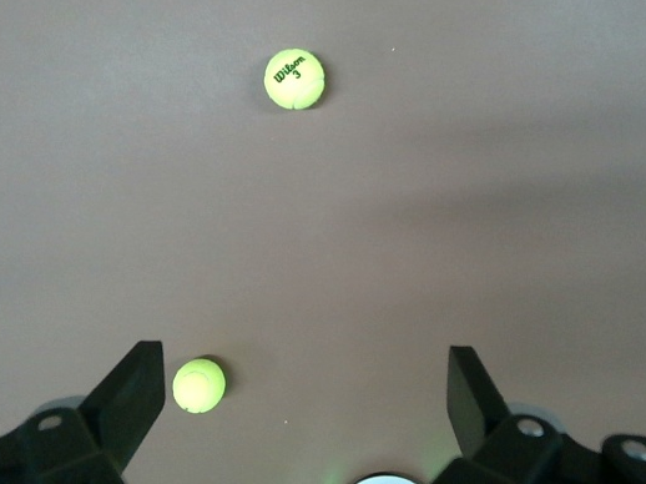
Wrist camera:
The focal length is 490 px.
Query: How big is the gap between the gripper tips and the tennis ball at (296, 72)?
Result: About 41.6 cm.
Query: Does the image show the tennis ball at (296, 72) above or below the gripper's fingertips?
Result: Above.
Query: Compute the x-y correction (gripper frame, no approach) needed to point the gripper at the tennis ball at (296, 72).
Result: 3.5 cm left, 15.8 cm up.
